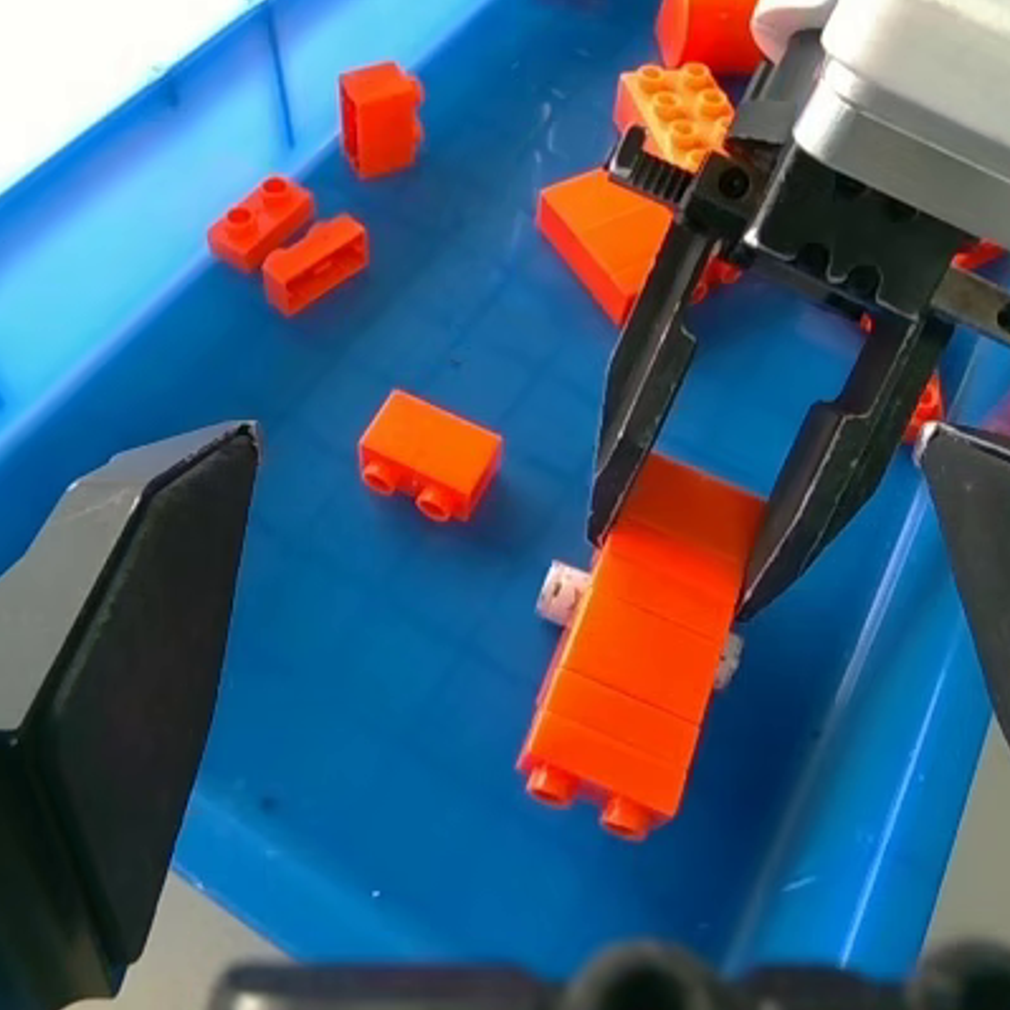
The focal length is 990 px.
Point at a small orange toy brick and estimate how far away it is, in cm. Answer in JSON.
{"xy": [335, 251], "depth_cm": 25.3}
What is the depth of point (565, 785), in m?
0.176
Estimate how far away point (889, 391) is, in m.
0.173
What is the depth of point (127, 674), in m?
0.067
